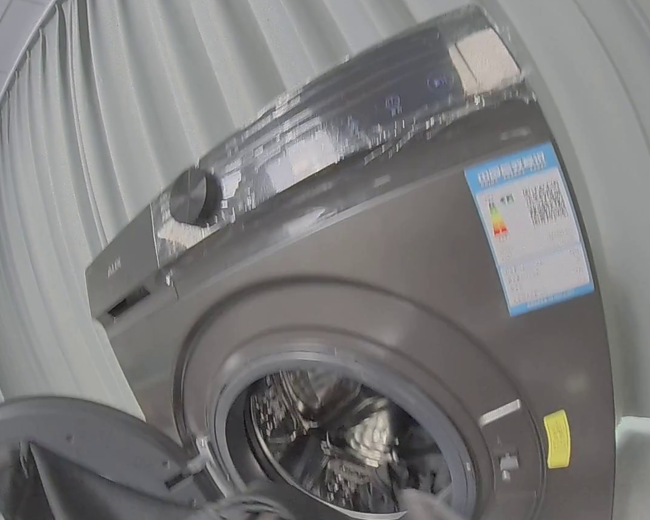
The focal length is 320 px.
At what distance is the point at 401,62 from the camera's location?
0.230m

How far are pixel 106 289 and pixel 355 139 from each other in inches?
15.48

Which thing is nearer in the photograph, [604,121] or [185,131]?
[604,121]

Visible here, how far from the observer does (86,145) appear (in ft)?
3.808

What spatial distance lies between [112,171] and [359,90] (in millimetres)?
1278

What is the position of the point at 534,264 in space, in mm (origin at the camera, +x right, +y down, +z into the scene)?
(151, -2, 204)

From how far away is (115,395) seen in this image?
1.230 metres

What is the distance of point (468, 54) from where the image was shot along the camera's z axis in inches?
8.11

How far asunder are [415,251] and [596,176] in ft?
2.421

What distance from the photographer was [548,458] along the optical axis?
200 mm

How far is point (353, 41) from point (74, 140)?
1283 millimetres

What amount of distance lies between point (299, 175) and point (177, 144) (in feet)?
3.079

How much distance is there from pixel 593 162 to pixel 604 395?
2.342 feet

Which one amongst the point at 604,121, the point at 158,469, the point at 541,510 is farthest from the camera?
the point at 604,121

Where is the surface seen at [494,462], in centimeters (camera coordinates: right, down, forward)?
(15.8, 18.0, 22.7)

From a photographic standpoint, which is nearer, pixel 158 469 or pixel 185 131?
pixel 158 469

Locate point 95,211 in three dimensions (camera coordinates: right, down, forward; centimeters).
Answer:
(-94.6, -23.7, 117.5)

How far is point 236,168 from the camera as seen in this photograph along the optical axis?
0.968 feet

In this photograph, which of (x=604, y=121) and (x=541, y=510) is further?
(x=604, y=121)

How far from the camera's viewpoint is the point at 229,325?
33.2cm

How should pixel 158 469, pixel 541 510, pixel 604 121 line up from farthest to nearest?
pixel 604 121, pixel 158 469, pixel 541 510

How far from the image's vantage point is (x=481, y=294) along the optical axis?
222 millimetres

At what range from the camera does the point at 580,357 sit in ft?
0.627
